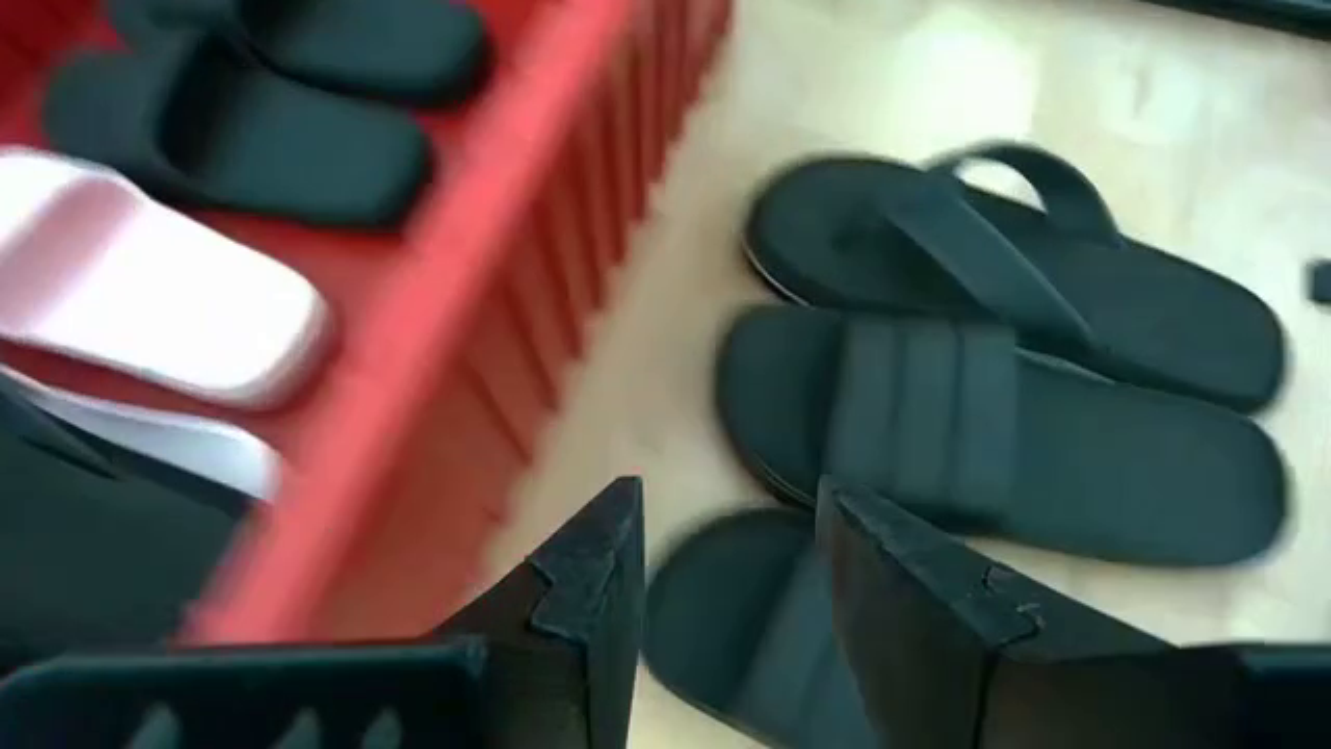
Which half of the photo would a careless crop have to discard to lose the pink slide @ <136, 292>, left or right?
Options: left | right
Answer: left
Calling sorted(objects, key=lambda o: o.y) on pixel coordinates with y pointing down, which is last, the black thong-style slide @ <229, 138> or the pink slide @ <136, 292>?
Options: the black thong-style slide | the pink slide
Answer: the pink slide
